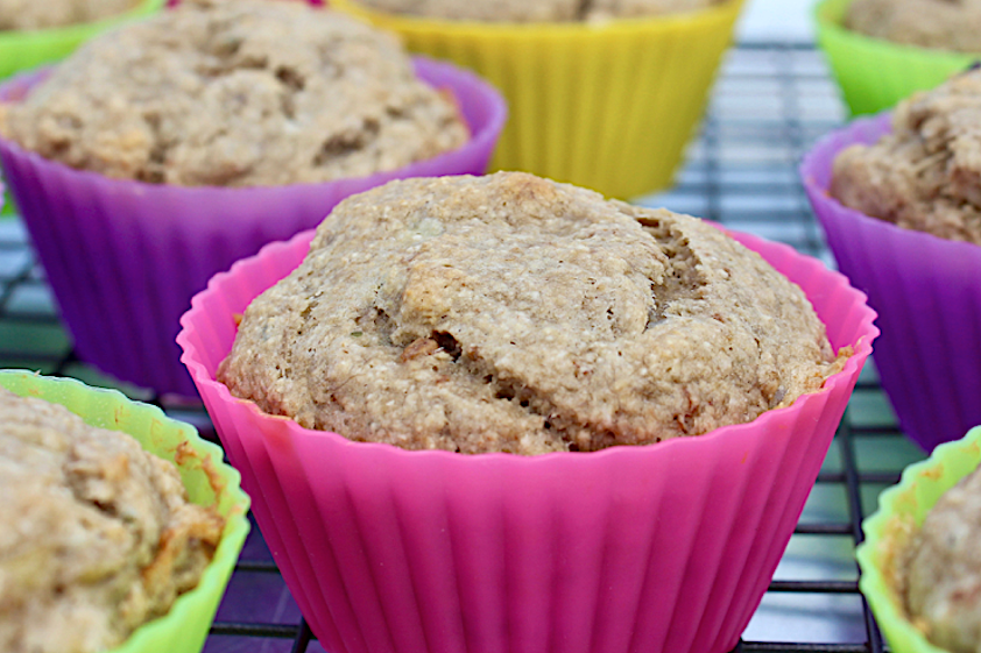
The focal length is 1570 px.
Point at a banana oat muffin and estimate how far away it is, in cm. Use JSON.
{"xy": [526, 321], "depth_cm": 15.8}
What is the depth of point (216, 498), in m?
0.15
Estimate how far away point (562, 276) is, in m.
0.16
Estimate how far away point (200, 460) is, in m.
0.15
